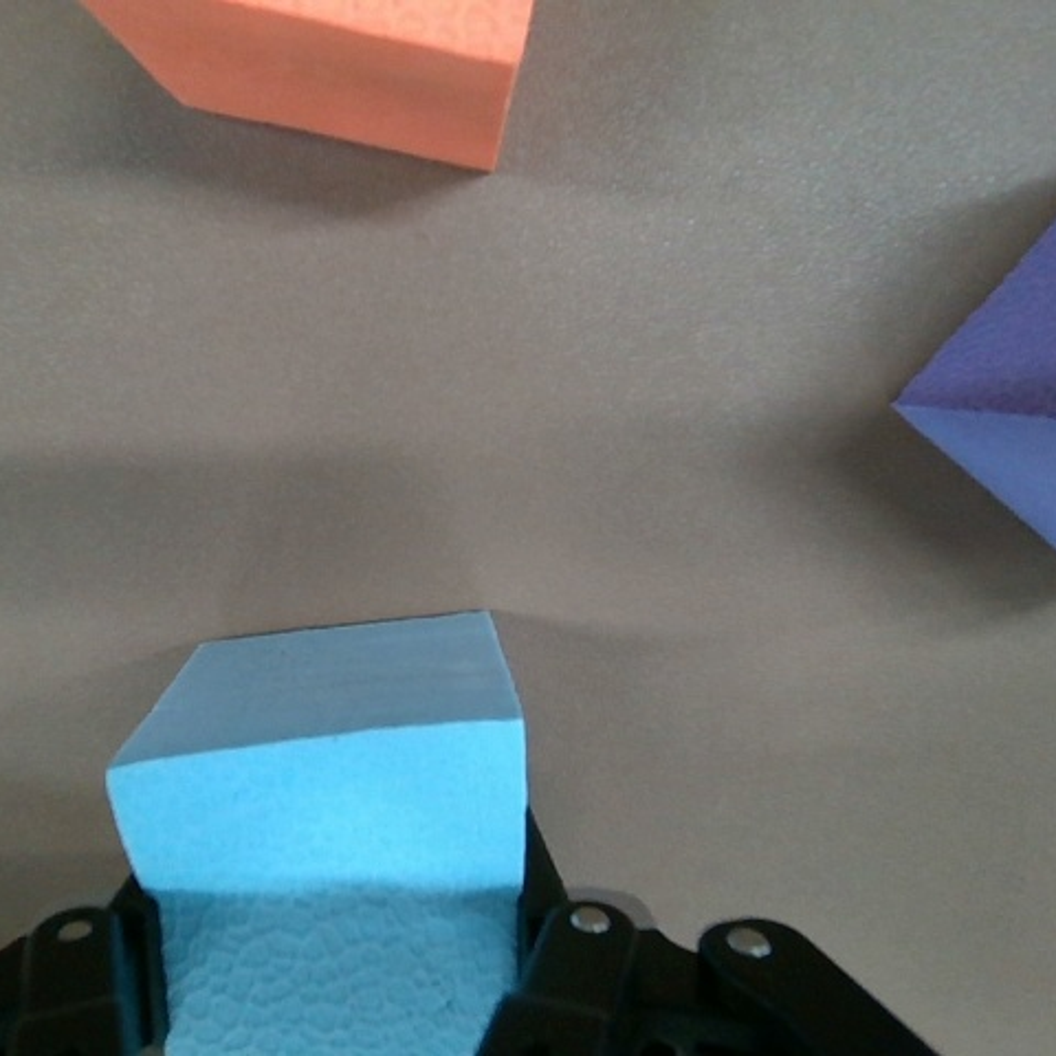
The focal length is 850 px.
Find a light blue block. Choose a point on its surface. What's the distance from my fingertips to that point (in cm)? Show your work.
Where the fingertips would meet: at (353, 841), depth ≈ 16.4 cm
Light blue block: at (320, 793), depth ≈ 11.9 cm
Ahead = object depth - fingertip depth = 11.9 - 16.4 = -4.5 cm
Right of the fingertips ≈ -0.2 cm
Down from the fingertips ≈ -2.3 cm
Distance = √(ahead² + right² + down²) = √((-4.5)² + (-0.2)² + (-2.3)²) = 5.1 cm
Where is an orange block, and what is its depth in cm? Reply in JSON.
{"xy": [397, 75], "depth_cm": 11.5}
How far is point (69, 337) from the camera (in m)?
0.171
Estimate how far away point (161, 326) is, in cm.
17.0
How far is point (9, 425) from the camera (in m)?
0.175
